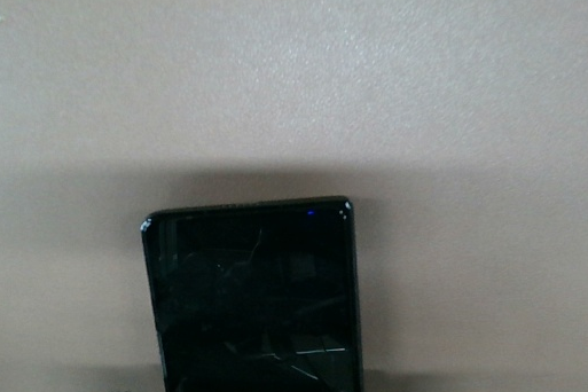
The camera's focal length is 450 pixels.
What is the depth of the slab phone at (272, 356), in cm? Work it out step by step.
Real size ≈ 6.5 cm
Opposite edges: (162, 364), (361, 351)
Size in pixels = √((361 − 162)² + (364 − 351)²) = 199 px
Depth = focal length × real size / size in pixels = 450 × 6.5 / 199 = 14.7 cm
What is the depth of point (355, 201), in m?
0.148
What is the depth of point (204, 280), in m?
0.138
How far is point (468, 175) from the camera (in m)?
0.144
